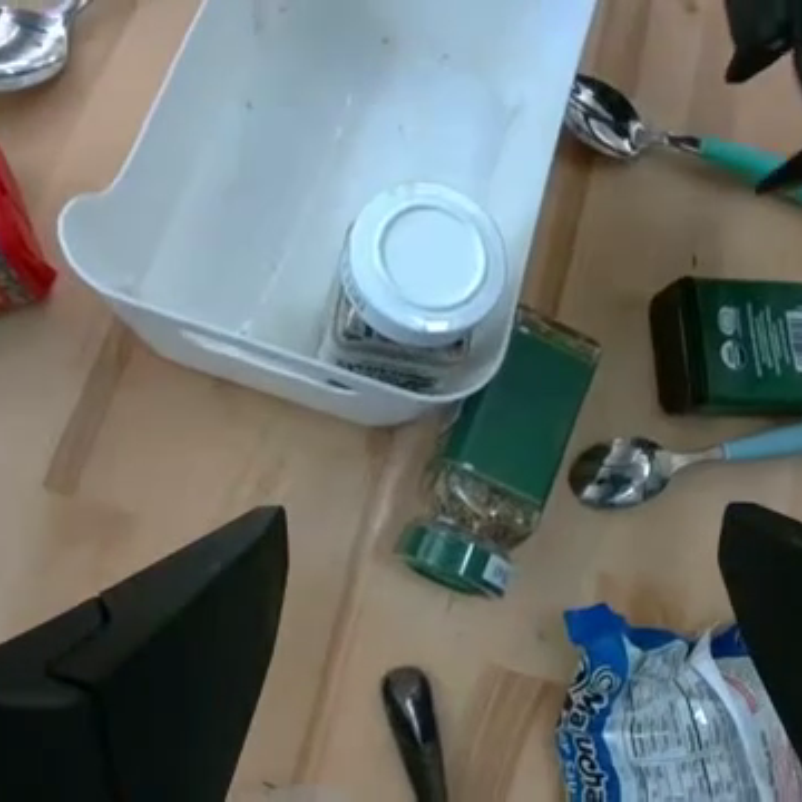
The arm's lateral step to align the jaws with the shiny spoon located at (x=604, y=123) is 7 centimeters right.
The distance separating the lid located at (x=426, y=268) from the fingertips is 10 centimeters.
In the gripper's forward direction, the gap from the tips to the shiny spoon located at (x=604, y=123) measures 27 centimeters.
